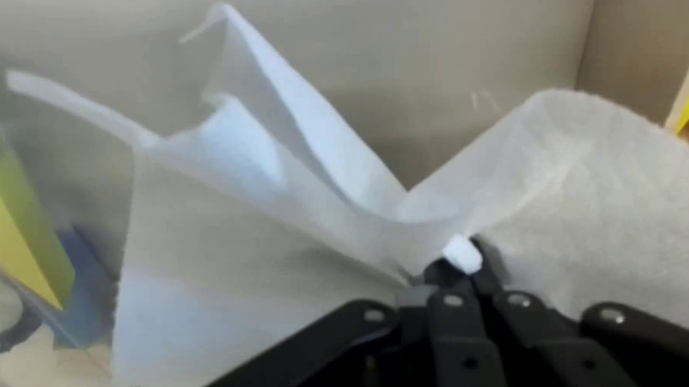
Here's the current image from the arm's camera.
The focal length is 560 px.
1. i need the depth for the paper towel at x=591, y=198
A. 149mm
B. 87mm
A. 149mm
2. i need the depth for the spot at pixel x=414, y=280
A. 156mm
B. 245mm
A. 156mm
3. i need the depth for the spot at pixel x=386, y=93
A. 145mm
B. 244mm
B. 244mm
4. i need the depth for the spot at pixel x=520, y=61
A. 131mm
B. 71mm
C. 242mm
C. 242mm
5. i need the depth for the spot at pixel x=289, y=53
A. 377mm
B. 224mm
B. 224mm
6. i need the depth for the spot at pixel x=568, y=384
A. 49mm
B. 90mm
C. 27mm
B. 90mm
